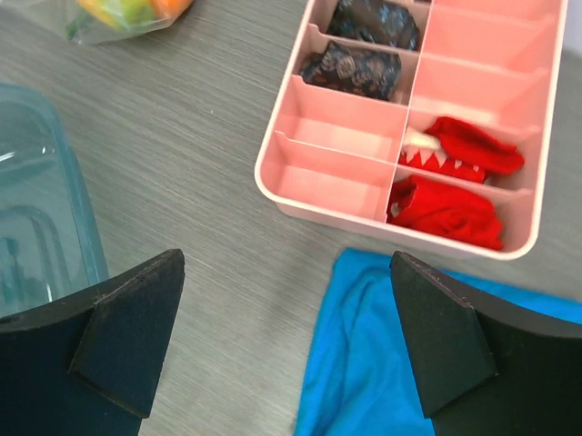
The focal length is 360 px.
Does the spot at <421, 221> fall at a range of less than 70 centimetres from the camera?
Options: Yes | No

Yes

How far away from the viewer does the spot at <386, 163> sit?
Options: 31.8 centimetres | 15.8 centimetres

31.8 centimetres

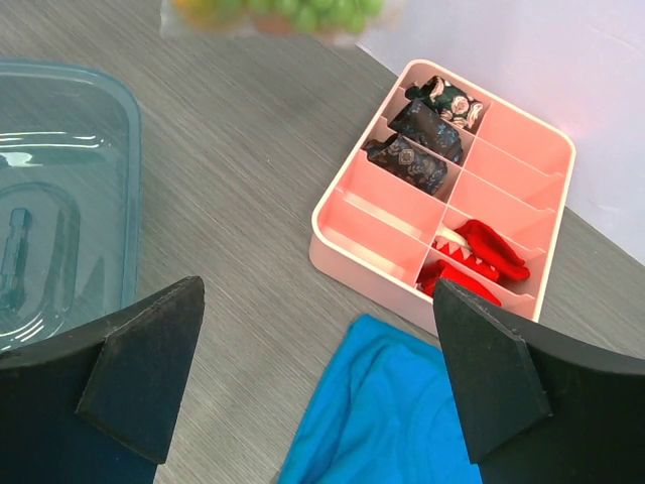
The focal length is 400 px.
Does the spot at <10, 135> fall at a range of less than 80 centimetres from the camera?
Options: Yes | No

Yes

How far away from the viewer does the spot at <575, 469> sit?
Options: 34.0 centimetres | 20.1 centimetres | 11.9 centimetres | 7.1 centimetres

7.1 centimetres

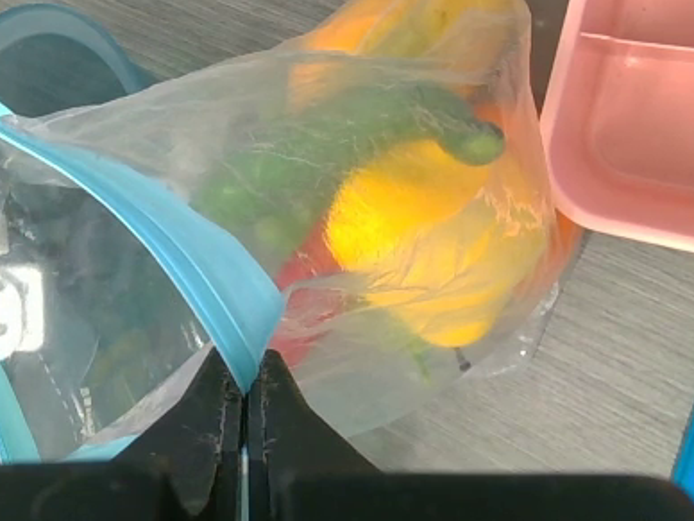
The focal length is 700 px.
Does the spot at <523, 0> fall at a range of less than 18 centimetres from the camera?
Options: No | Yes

No

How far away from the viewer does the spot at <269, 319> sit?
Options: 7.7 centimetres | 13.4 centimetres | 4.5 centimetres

13.4 centimetres

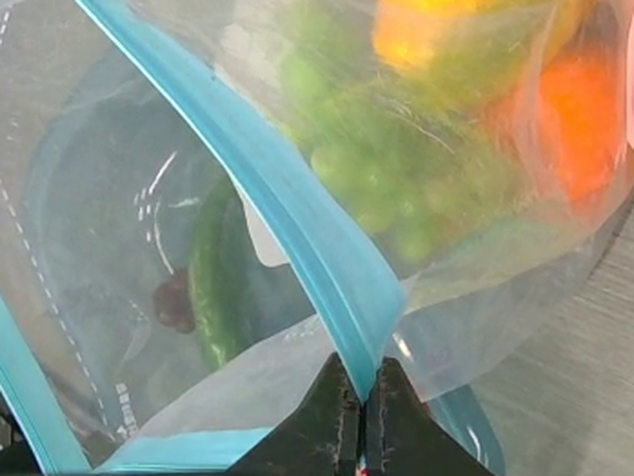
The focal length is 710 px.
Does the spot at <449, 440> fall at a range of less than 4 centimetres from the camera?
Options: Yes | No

No

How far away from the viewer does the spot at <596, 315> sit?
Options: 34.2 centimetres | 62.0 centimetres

34.2 centimetres

